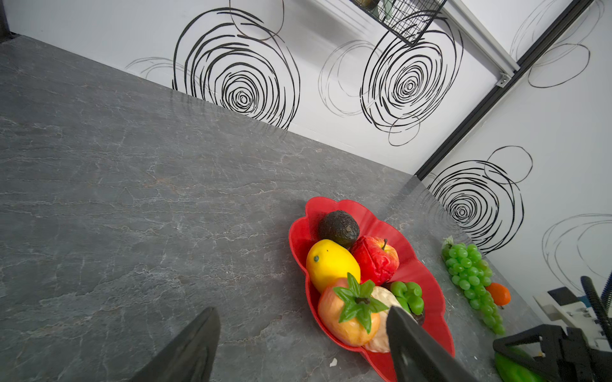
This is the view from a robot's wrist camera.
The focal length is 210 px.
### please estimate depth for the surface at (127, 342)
It's roughly 0.18 m from the lens.

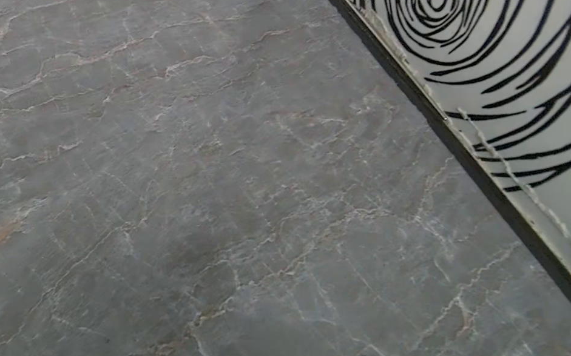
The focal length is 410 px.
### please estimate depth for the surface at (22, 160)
It's roughly 0.22 m from the lens.

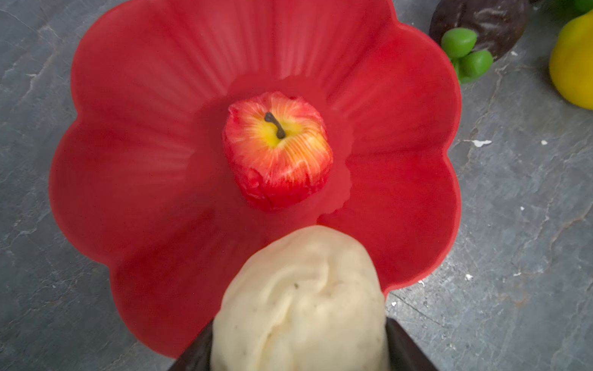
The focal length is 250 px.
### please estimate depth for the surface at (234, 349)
It's roughly 0.07 m from the lens.

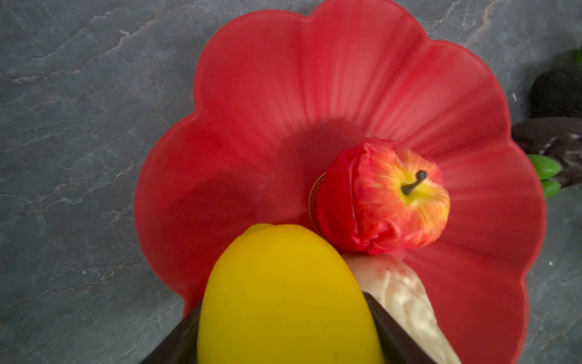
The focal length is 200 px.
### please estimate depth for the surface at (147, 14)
It's roughly 0.16 m from the lens.

